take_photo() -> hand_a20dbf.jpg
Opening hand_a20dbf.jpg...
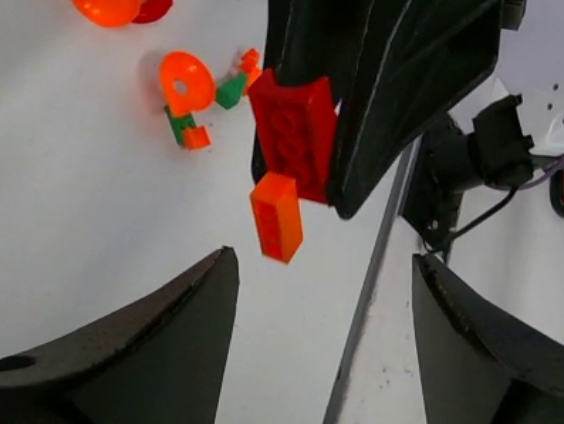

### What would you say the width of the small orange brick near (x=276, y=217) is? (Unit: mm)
11 mm

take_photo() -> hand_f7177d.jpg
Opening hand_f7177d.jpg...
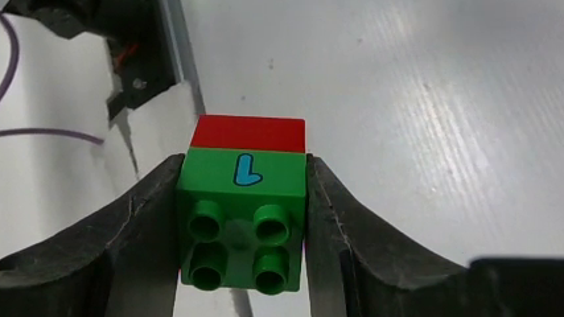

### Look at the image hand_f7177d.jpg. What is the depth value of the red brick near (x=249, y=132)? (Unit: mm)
143 mm

